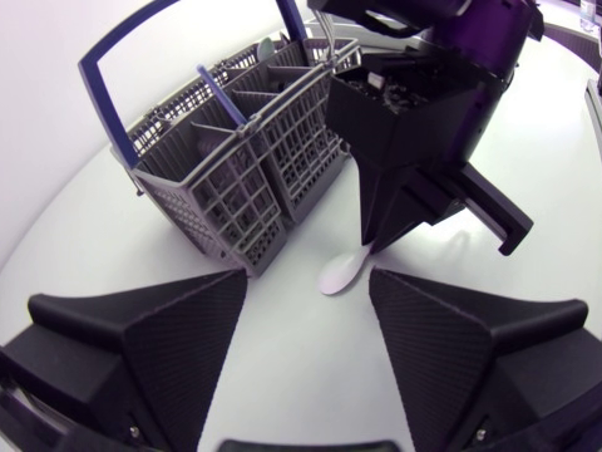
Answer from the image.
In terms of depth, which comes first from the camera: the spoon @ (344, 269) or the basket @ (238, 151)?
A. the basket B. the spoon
A
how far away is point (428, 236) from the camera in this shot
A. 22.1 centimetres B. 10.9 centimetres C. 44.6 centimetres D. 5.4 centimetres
A
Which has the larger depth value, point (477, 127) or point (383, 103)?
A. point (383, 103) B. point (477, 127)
B
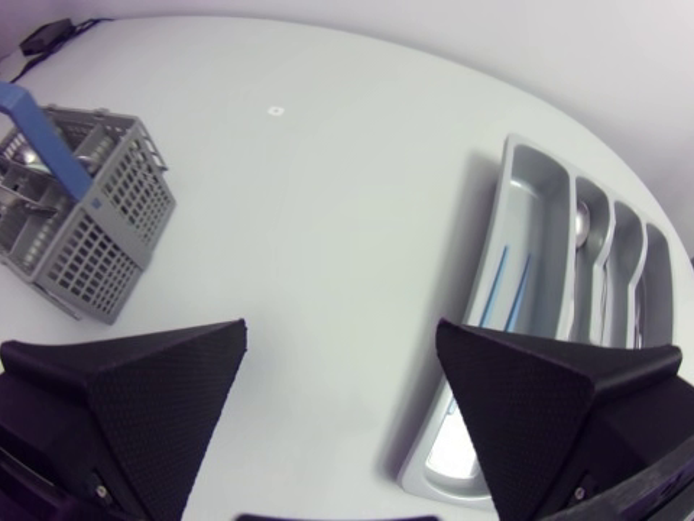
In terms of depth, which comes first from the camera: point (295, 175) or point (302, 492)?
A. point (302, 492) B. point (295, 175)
A
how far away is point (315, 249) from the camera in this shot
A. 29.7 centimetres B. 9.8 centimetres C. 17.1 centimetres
A
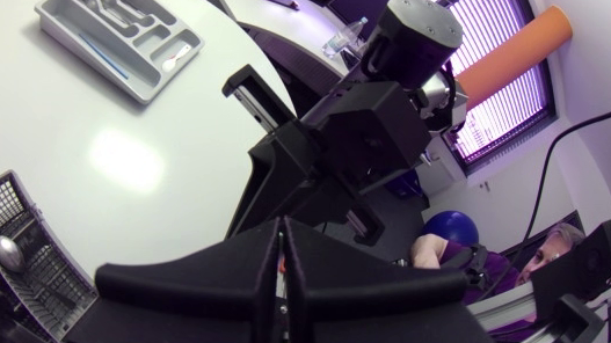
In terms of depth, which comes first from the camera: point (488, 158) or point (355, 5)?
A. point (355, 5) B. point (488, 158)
A
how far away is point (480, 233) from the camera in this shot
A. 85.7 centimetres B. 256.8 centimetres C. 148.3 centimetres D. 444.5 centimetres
B
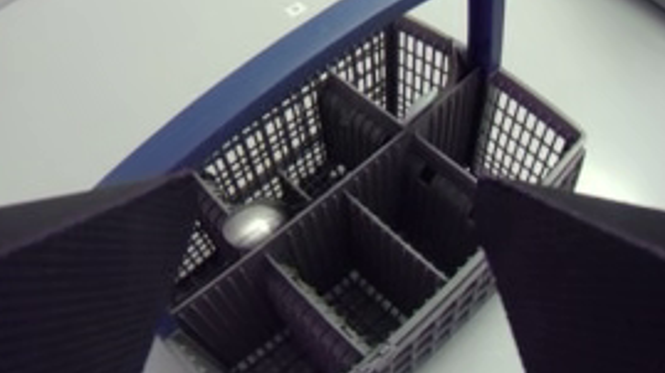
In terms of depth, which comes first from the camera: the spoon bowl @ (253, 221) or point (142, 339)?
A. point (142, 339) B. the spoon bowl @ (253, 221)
A
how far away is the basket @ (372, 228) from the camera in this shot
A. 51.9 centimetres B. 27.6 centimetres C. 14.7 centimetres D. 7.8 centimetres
B
